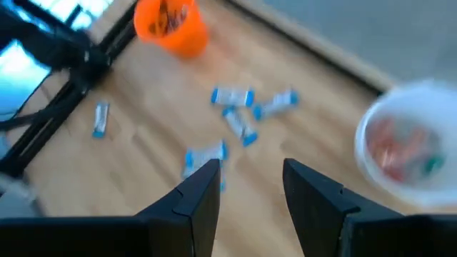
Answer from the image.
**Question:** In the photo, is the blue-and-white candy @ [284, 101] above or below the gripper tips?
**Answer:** above

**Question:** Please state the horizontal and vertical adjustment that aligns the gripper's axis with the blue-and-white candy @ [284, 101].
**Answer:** right: 9.1 centimetres, then down: 5.5 centimetres

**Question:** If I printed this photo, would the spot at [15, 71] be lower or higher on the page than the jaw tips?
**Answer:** higher

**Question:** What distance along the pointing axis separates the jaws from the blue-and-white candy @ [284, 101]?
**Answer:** ~35.6 centimetres

